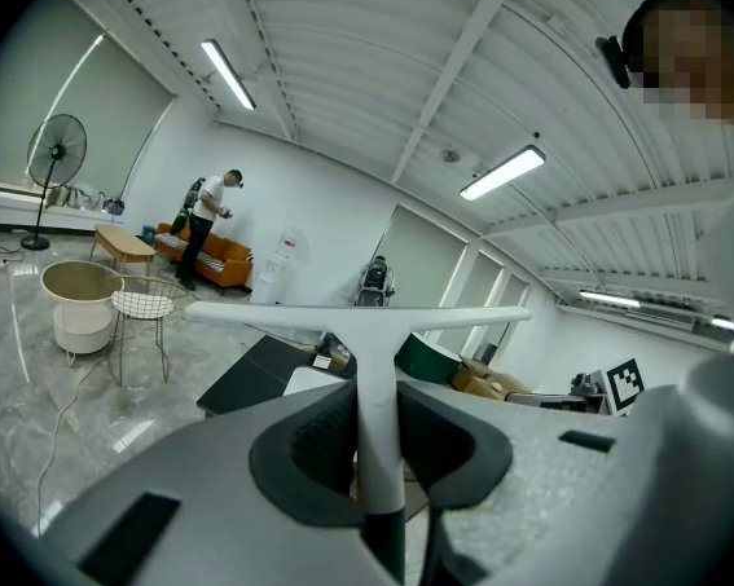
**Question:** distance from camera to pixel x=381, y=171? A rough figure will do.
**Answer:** 279 cm

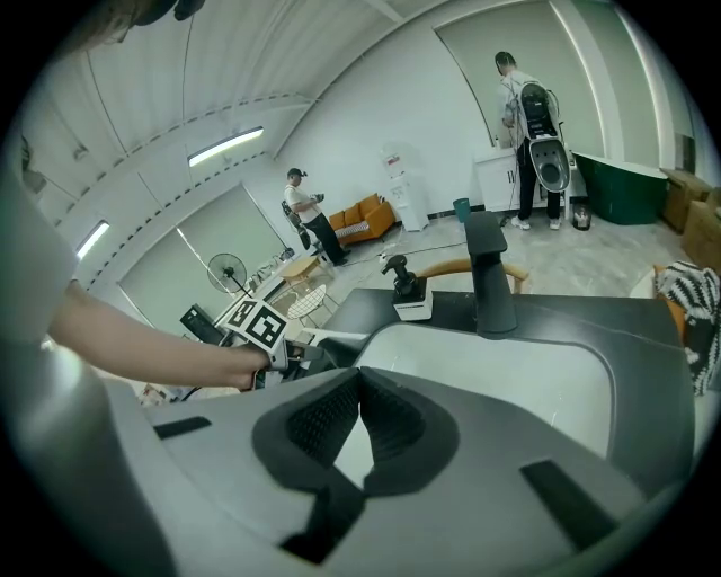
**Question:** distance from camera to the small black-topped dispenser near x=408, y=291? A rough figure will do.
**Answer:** 31 cm

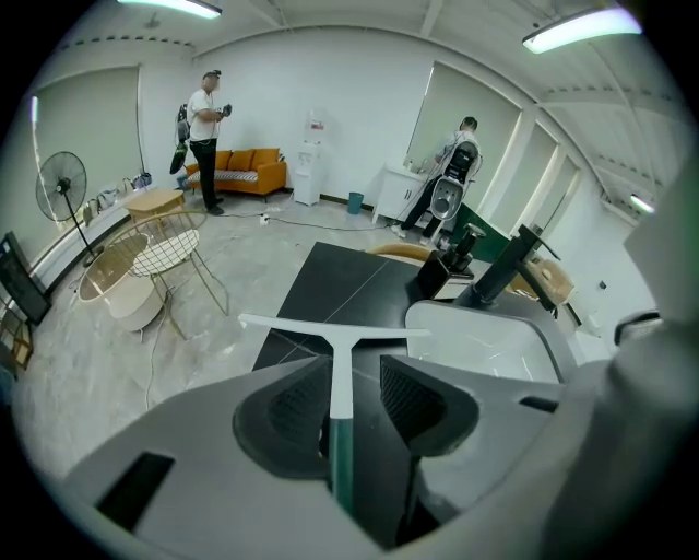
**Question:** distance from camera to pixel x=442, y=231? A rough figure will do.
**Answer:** 232 cm

